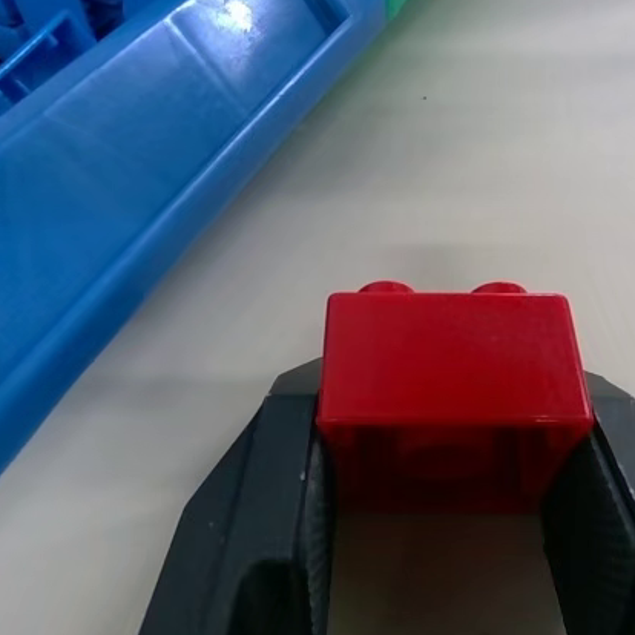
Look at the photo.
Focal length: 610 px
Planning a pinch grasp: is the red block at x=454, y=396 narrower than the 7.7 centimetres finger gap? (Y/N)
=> Y
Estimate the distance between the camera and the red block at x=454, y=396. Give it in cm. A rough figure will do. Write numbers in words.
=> seven centimetres
